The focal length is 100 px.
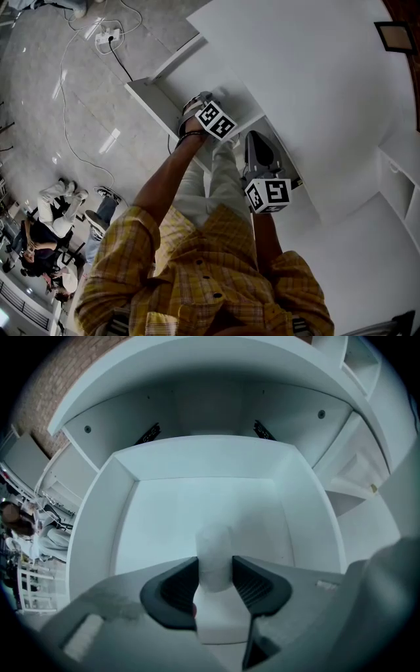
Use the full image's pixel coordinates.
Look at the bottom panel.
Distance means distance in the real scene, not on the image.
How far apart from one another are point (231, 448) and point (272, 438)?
6.89 inches

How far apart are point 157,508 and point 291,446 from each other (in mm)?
254

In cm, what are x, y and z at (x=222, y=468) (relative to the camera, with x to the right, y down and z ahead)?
(1.9, -6.6, 16.6)

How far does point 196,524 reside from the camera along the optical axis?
5.84 inches

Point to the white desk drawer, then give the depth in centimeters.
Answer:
(164,513), 15.6 centimeters

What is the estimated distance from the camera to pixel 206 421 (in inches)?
18.48

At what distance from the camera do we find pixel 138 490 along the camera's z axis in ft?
0.580

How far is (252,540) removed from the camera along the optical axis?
0.137m

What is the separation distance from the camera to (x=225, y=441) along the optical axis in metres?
0.123

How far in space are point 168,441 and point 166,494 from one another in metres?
0.091

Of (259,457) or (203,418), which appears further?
(203,418)

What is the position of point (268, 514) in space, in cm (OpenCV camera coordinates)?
(9.5, 1.3, 15.3)

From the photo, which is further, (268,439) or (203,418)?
(203,418)

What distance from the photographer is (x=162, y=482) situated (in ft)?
0.597

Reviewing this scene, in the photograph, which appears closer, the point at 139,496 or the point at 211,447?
the point at 211,447

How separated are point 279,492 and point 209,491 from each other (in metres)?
0.133

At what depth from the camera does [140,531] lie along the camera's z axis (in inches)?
5.66

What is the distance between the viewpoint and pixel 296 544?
0.120 metres
